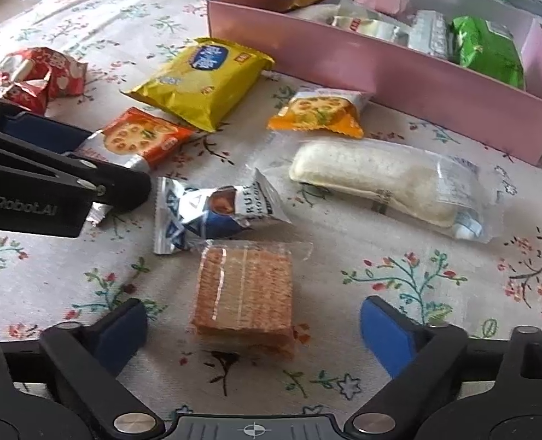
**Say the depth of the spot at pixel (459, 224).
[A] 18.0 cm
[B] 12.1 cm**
[A]

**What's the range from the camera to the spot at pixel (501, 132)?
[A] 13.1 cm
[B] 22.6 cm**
[B]

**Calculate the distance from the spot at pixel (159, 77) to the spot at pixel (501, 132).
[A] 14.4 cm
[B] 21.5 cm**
[B]

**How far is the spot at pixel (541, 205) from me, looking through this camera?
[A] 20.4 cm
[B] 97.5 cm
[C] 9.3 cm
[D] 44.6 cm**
[A]

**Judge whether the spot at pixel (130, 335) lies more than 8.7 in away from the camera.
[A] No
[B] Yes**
[A]

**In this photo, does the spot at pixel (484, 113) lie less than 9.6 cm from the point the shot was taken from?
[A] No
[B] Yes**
[A]

